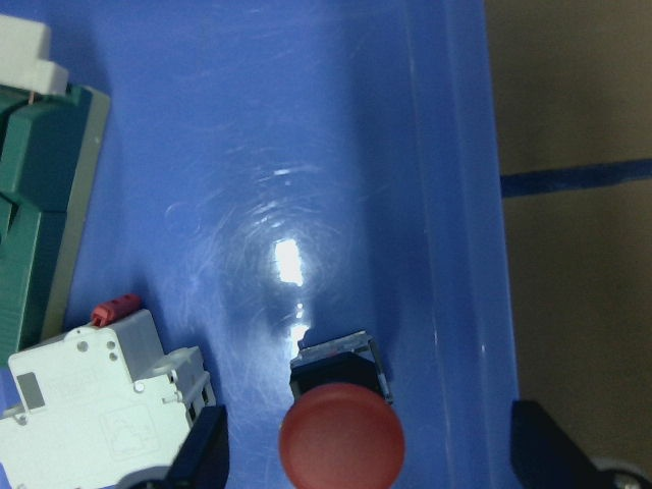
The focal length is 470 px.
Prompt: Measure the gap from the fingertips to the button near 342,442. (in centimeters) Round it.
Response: Approx. 2 centimeters

